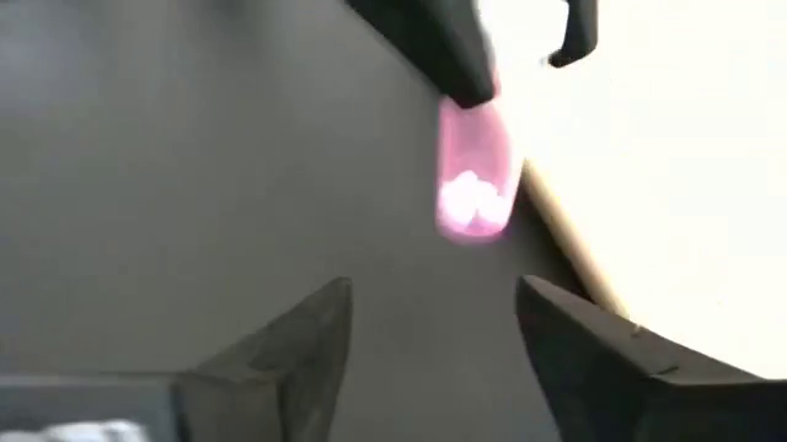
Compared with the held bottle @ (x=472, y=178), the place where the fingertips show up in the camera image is lower.
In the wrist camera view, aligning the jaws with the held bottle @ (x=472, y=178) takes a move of 1.1 cm right and 2.9 cm up.
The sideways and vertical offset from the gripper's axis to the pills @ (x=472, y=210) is 1.2 cm right and 1.8 cm up.
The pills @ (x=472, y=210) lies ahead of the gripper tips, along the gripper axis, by 1.4 cm.
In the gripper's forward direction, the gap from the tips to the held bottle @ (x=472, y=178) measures 1.1 cm.
